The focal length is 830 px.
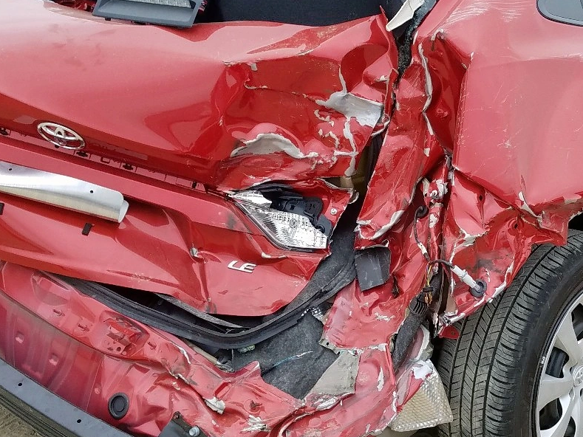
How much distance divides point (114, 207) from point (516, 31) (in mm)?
1018

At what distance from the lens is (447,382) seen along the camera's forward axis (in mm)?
2041

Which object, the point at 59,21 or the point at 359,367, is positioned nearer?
the point at 359,367

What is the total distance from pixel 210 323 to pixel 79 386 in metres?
0.36

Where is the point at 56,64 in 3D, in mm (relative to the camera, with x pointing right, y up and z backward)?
(-531, 351, -1992)

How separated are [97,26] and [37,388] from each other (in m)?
0.88

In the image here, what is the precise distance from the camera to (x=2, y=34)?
7.08 feet

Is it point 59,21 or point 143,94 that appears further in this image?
point 59,21

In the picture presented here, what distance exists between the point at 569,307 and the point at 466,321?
30cm

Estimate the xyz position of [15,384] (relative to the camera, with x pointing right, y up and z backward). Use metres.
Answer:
(-0.65, -0.39, -2.04)

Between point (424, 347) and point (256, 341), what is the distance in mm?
401

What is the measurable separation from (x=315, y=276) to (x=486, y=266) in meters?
0.40

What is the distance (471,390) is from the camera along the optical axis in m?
2.01

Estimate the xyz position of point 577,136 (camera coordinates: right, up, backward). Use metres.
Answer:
(0.69, 0.20, -1.92)

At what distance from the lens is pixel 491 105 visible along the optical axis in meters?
1.82

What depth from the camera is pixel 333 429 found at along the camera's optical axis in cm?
177

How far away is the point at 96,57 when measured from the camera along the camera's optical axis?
1968 mm

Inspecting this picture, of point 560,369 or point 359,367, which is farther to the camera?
point 560,369

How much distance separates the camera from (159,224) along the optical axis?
1.90 meters

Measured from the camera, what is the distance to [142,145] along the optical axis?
1.85m

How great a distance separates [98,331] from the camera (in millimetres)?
1958
